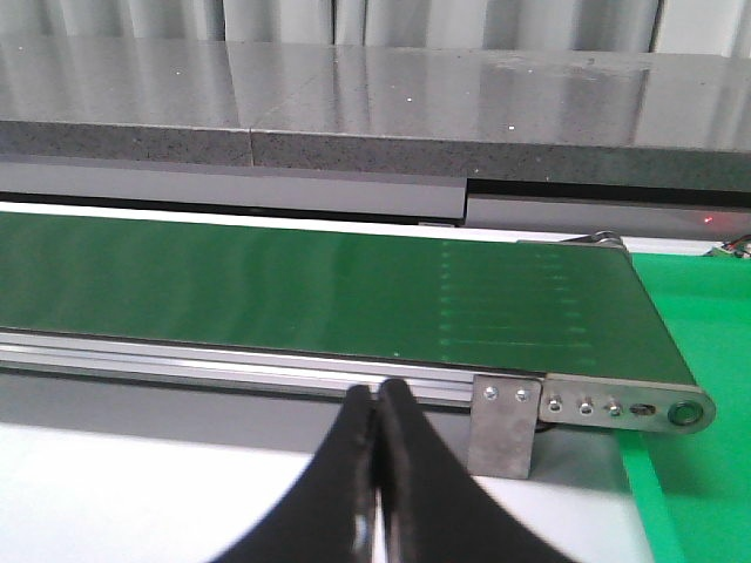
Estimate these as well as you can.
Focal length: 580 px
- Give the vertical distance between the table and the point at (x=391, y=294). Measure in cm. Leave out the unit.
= 7.1
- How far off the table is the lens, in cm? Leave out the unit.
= 26.1
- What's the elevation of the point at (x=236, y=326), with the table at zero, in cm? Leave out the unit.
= 7.2
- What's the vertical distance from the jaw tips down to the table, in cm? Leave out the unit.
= 17.6
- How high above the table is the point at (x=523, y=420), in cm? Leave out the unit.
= 4.4
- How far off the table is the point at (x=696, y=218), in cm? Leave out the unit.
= 2.1
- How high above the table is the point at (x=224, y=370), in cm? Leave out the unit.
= 5.8
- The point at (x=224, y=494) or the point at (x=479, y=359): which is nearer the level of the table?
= point at (x=224, y=494)
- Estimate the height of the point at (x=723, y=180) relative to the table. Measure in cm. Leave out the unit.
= 6.8
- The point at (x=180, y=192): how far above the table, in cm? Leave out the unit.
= 2.1
